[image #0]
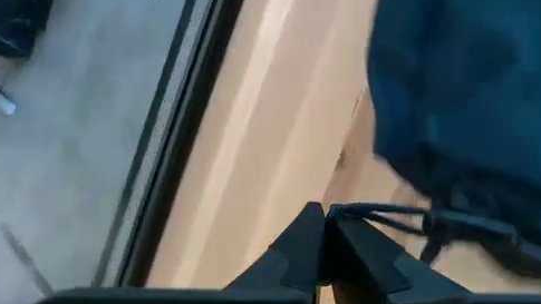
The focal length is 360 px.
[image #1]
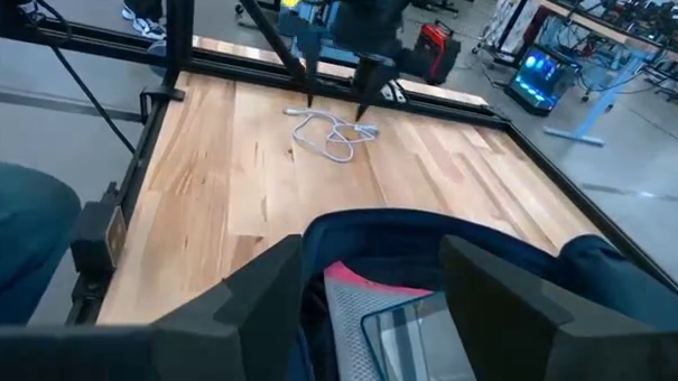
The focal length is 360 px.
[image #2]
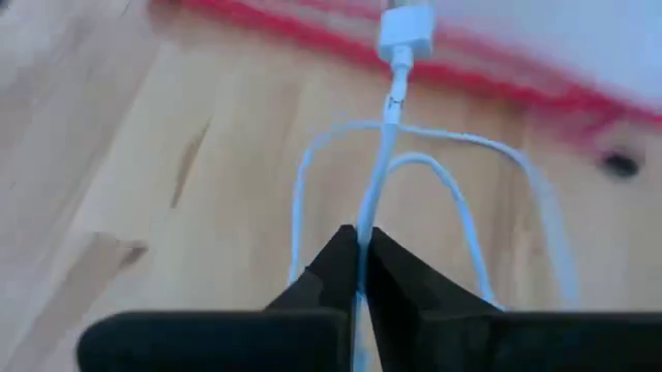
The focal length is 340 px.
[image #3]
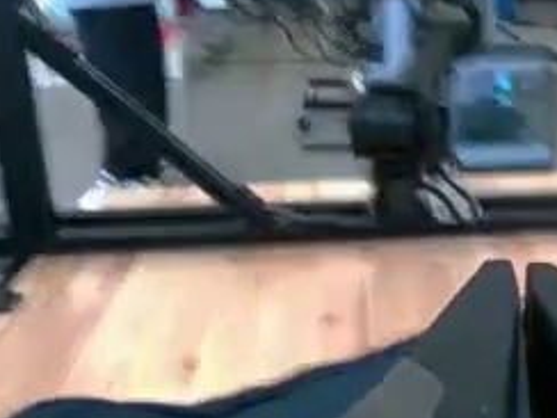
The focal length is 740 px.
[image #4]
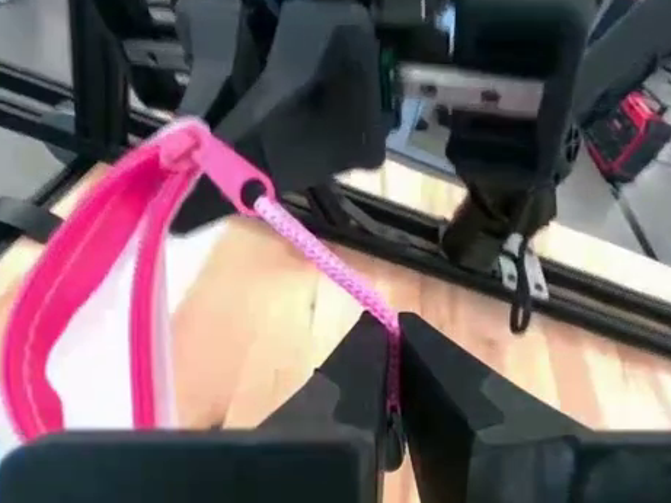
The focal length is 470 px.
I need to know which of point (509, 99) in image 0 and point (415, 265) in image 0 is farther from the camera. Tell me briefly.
Farther: point (509, 99) in image 0
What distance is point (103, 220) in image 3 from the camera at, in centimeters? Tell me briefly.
That's 82.8 cm.
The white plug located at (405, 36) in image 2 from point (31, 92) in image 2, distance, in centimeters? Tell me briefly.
About 20.3 cm.
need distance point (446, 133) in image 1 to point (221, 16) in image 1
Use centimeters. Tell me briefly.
Just about 268.2 cm.
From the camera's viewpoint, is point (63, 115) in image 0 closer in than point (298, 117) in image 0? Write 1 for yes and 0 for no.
0
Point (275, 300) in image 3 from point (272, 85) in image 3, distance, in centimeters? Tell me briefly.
The distance is about 357.1 cm.
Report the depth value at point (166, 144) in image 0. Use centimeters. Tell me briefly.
About 33.5 cm from the camera.
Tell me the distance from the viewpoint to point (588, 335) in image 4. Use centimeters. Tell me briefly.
Somewhere near 48.1 cm.
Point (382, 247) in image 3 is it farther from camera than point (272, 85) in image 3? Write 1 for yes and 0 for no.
0
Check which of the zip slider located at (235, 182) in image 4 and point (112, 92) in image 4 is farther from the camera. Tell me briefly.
That's point (112, 92) in image 4.
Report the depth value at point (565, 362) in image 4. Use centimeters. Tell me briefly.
Looks like 44.0 cm.
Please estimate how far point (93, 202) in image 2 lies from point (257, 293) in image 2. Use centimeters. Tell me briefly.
It's about 9.3 cm.
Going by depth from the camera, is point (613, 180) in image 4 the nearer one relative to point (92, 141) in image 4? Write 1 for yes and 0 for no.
0
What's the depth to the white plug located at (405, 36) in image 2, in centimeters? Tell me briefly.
Roughly 10.1 cm from the viewpoint.
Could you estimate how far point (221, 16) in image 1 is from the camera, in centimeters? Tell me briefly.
Depth: 284.0 cm.
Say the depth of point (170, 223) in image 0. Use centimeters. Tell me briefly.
It's roughly 33.9 cm from the lens.
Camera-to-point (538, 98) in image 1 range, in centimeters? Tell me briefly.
332.9 cm, roughly.
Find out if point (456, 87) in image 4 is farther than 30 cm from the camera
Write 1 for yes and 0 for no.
0
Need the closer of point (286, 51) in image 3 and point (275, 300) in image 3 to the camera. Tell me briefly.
Point (275, 300) in image 3 is nearer the lens.
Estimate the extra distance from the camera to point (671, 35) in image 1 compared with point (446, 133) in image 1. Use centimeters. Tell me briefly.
By about 198.9 cm.
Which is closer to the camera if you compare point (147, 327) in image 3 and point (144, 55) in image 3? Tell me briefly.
Point (147, 327) in image 3 is closer to the camera.
